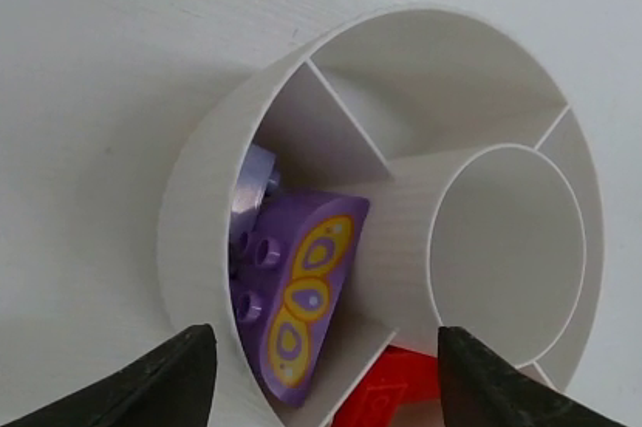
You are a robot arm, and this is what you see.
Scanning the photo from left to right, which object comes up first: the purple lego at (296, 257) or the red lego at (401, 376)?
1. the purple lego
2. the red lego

1

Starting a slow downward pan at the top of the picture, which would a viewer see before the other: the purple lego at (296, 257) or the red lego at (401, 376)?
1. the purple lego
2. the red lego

1

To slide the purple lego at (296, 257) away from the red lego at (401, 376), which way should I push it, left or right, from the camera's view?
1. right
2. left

2

